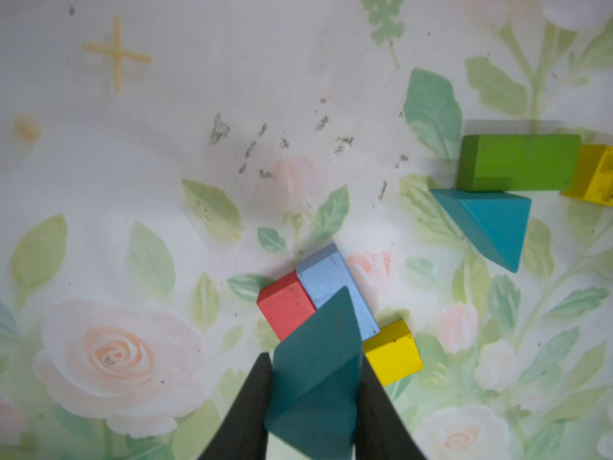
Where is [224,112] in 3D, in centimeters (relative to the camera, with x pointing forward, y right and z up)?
(14.3, -4.5, 6.1)

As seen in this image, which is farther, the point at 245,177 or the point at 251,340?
the point at 251,340

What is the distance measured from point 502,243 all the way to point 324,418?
124 millimetres

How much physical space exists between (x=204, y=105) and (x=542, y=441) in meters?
0.352

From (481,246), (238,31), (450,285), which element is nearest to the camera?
(238,31)

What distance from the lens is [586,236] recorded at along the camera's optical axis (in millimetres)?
168

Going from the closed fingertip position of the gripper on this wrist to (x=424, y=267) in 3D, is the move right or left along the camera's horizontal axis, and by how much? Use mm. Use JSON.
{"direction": "right", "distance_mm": 76}

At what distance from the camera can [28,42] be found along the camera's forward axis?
0.133 meters

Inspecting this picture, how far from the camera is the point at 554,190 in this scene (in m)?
0.145

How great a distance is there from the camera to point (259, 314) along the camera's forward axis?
0.579 feet

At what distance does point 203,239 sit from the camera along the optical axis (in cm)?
16.2

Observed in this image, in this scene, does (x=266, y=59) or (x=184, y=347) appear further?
(x=184, y=347)

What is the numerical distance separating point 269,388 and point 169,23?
0.166m

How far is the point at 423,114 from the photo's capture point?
14.6 centimetres

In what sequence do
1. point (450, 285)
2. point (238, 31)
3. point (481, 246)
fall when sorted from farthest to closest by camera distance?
point (450, 285)
point (481, 246)
point (238, 31)

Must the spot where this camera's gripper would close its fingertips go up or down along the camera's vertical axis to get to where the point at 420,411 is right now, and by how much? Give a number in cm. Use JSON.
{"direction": "down", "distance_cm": 8.5}

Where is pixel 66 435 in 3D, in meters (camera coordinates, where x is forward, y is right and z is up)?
(0.199, -0.177, -0.142)

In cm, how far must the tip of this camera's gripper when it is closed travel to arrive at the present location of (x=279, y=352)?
1.6

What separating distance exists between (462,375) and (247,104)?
0.761ft

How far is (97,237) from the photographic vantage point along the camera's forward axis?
6.31 inches

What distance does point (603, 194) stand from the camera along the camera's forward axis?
14.6 centimetres

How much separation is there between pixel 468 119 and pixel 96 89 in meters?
0.208

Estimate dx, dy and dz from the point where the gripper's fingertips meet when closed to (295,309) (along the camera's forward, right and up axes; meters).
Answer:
(0.063, -0.009, 0.002)

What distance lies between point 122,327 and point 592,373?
13.79 inches

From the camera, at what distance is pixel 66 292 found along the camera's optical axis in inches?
6.66

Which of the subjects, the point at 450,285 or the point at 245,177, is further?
the point at 450,285

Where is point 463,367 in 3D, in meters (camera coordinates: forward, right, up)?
(0.193, 0.118, -0.097)
